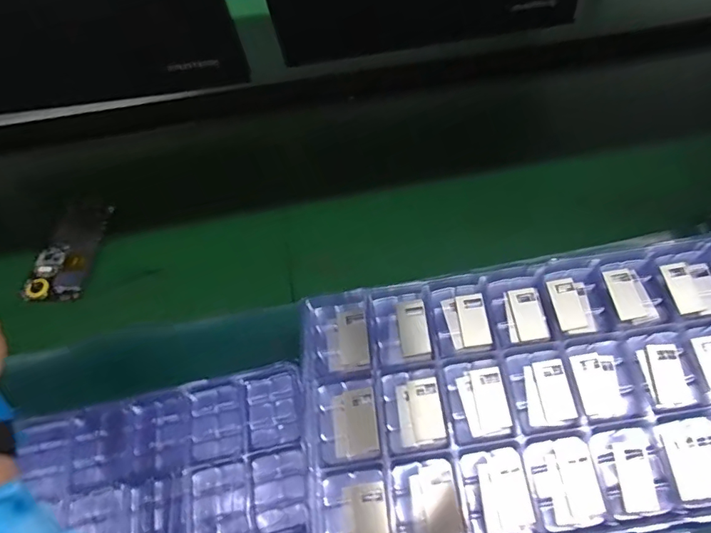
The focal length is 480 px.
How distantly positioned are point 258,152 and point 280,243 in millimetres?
205

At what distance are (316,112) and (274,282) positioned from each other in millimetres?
282

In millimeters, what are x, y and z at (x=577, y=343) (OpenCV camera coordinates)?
(168, 58, 336)

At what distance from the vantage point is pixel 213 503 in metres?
0.39

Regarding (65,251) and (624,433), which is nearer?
(624,433)

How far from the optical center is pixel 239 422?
41.2 centimetres

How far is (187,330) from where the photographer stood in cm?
50.3

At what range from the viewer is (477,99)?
27.27 inches

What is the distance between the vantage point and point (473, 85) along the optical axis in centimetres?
68.2

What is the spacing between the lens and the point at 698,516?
0.884 feet

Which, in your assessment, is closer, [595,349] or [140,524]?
[595,349]

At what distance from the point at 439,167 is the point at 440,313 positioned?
0.37m

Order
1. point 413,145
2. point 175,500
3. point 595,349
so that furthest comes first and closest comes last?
point 413,145 > point 175,500 > point 595,349

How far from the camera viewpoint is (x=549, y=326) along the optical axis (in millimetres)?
349

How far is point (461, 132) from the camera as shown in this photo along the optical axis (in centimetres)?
69.0

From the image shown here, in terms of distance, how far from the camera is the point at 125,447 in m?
0.41

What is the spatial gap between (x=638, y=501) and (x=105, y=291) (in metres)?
0.54

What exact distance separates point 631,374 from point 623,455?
60 mm

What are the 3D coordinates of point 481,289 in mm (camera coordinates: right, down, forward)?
(103, 19, 374)

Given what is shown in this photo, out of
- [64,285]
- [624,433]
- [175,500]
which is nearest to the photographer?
[624,433]

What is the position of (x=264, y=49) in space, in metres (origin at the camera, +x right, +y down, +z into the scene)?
(-0.104, -0.261, 0.614)

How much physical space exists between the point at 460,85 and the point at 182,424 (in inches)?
21.81
